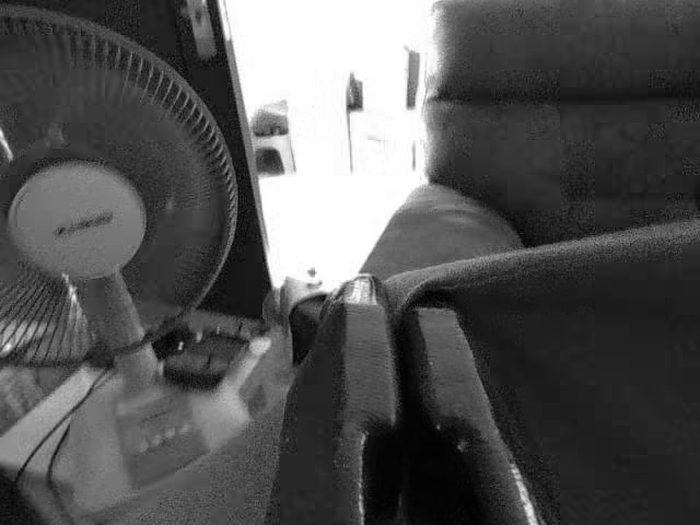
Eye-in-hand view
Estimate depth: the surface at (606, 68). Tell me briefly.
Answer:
About 836 millimetres.
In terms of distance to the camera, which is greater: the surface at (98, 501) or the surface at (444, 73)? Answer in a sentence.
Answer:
The surface at (444, 73) is more distant.
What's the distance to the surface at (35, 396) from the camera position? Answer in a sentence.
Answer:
That's 785 millimetres.
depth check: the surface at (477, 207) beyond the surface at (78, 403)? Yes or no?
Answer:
yes
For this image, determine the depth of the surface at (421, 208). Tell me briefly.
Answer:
Looks like 842 millimetres.
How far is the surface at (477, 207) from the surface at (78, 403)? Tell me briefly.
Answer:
roughly 792 millimetres
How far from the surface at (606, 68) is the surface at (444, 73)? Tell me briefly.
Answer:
~301 millimetres
